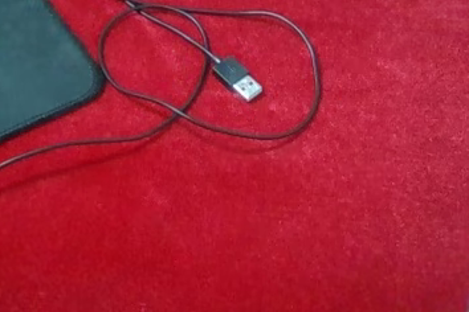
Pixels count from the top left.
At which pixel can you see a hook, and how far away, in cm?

Not in frame

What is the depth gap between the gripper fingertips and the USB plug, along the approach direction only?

~33.0 cm

